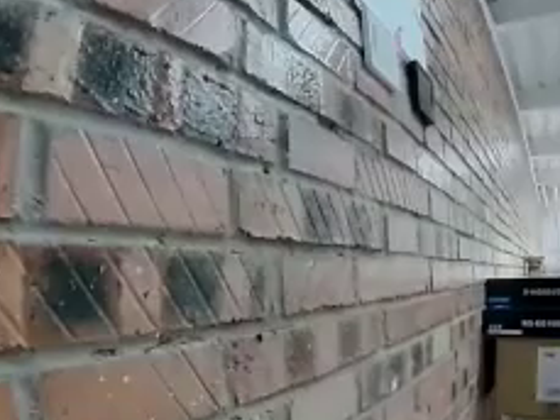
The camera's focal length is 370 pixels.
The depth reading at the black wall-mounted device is 0.542 m.
